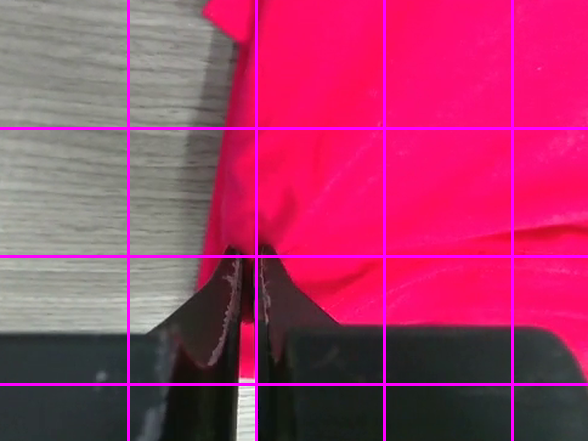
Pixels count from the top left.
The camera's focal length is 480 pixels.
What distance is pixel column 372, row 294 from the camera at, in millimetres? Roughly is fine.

164 mm

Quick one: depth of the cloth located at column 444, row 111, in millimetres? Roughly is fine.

150 mm

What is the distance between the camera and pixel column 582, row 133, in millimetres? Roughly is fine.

164 mm

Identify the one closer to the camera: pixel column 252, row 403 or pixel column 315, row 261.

Pixel column 315, row 261

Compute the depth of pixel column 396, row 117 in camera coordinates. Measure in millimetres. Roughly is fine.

146 mm

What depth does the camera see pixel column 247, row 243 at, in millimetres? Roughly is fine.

145 mm

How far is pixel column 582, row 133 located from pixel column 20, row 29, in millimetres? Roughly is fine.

176 mm

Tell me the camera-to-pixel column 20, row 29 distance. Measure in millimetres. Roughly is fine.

117 mm

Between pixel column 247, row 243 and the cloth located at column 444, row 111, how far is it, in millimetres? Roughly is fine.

74 mm

